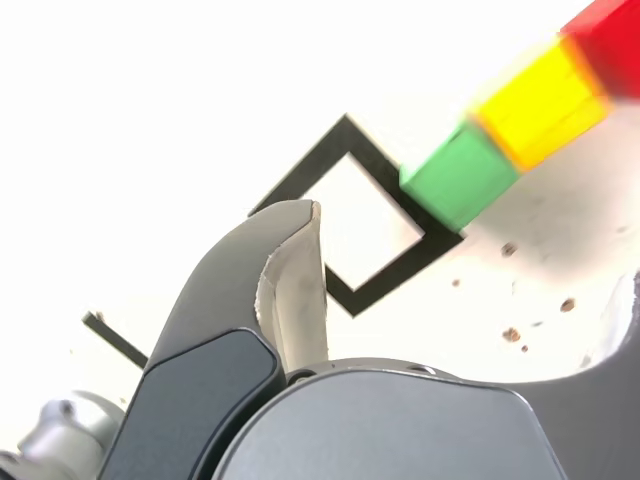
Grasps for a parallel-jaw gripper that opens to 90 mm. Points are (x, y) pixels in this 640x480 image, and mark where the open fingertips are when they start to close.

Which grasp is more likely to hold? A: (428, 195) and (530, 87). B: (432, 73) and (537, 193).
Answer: B

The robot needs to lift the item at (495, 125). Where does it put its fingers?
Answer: [[446, 91], [526, 176]]

